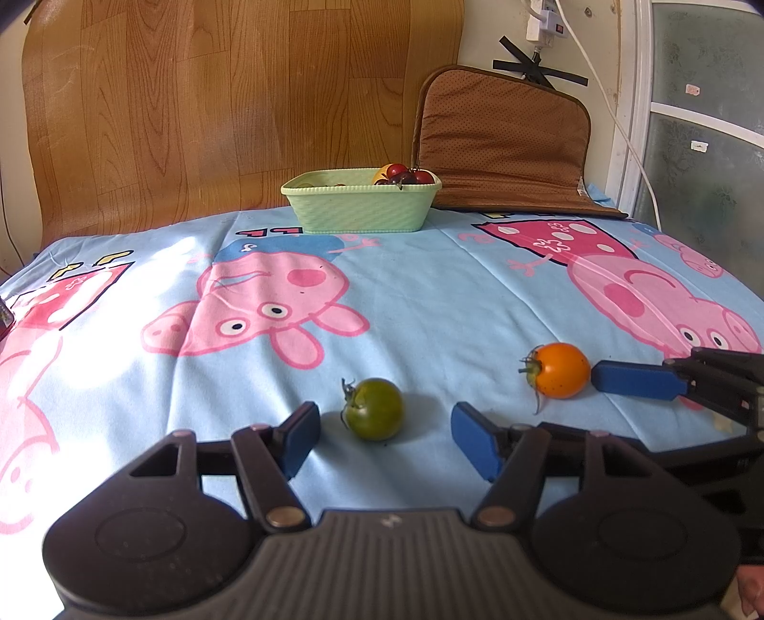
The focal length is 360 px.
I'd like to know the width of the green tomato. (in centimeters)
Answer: 2.6 cm
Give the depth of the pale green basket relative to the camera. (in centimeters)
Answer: 34.1 cm
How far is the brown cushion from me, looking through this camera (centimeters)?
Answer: 54.5 cm
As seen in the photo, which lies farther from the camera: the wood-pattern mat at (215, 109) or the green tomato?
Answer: the wood-pattern mat
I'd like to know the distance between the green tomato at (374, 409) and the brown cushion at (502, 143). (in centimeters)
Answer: 57.5 cm
